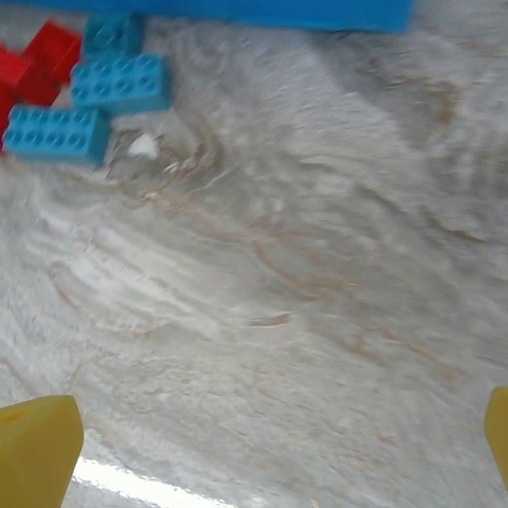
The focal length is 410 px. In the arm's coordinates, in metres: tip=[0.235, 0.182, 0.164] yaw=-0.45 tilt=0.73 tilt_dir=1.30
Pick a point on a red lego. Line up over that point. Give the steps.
Red lego: at (52, 48)
Where the gripper would land: (325, 385)
Gap right in the picture: about -0.176 m
Gap up in the picture: about 0.229 m
Picture right, in the arm's axes = (cos(yaw), sin(yaw)) = (cos(-0.45), sin(-0.45)) = (0.900, -0.435)
Picture up, in the arm's axes = (-sin(yaw), cos(yaw)) = (0.435, 0.900)
Move = gap right * picture right + gap up * picture up = -0.176 * (0.900, -0.435) + 0.229 * (0.435, 0.900) = (-0.059, 0.283) m
Goal = tip + move = (0.235, 0.182) + (-0.059, 0.283) = (0.176, 0.465) m
Length of the move = sqrt((-0.059)^2 + 0.283^2) = 0.289 m
Already lined up (within 0.02 m)? 0.289 >= 0.02, so no
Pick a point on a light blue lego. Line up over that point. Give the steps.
Light blue lego: at (40, 132)
Where the gripper would land: (325, 385)
Gap right in the picture: about -0.180 m
Gap up in the picture: about 0.165 m
Picture right, in the arm's axes = (cos(yaw), sin(yaw)) = (cos(-0.45), sin(-0.45)) = (0.900, -0.435)
Picture up, in the arm's axes = (-sin(yaw), cos(yaw)) = (0.435, 0.900)
Move = gap right * picture right + gap up * picture up = -0.180 * (0.900, -0.435) + 0.165 * (0.435, 0.900) = (-0.090, 0.227) m
Goal = tip + move = (0.235, 0.182) + (-0.090, 0.227) = (0.145, 0.409) m
Length of the move = sqrt((-0.090)^2 + 0.227^2) = 0.244 m
Already lined up (within 0.02 m)? 0.244 >= 0.02, so no
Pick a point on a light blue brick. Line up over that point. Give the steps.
Light blue brick: at (111, 34)
Where the gripper would land: (325, 385)
Gap right in the picture: about -0.132 m
Gap up in the picture: about 0.235 m
Picture right, in the arm's axes = (cos(yaw), sin(yaw)) = (cos(-0.45), sin(-0.45)) = (0.900, -0.435)
Picture up, in the arm's axes = (-sin(yaw), cos(yaw)) = (0.435, 0.900)
Move = gap right * picture right + gap up * picture up = -0.132 * (0.900, -0.435) + 0.235 * (0.435, 0.900) = (-0.017, 0.269) m
Goal = tip + move = (0.235, 0.182) + (-0.017, 0.269) = (0.218, 0.451) m
Length of the move = sqrt((-0.017)^2 + 0.269^2) = 0.270 m
Already lined up (within 0.02 m)? 0.270 >= 0.02, so no
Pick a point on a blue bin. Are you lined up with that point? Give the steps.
Blue bin: at (323, 15)
Where the gripper would land: (325, 385)
Gap right in the picture: about 0.013 m
Gap up in the picture: about 0.213 m
Picture right, in the arm's axes = (cos(yaw), sin(yaw)) = (cos(-0.45), sin(-0.45)) = (0.900, -0.435)
Picture up, in the arm's axes = (-sin(yaw), cos(yaw)) = (0.435, 0.900)
Move = gap right * picture right + gap up * picture up = 0.013 * (0.900, -0.435) + 0.213 * (0.435, 0.900) = (0.104, 0.186) m
Goal = tip + move = (0.235, 0.182) + (0.104, 0.186) = (0.339, 0.368) m
Length of the move = sqrt(0.104^2 + 0.186^2) = 0.213 m
Lined up (within 0.02 m)? 0.213 >= 0.02, so no
